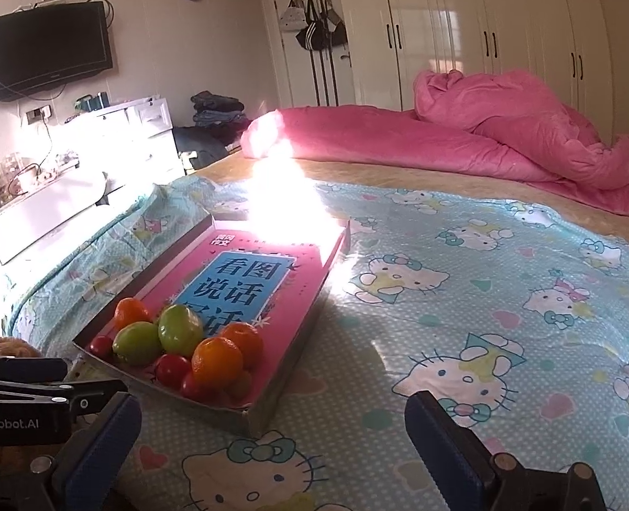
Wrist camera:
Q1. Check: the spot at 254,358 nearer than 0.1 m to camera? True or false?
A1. False.

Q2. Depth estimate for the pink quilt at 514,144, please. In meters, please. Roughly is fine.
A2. About 0.68 m.

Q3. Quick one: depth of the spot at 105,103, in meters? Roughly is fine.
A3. About 1.23 m.

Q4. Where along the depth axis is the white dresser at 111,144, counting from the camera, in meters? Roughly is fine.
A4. About 1.25 m.

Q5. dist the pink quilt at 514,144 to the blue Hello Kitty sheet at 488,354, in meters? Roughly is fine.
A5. About 0.67 m.

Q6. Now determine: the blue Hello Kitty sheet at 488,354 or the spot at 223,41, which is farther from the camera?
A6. The spot at 223,41.

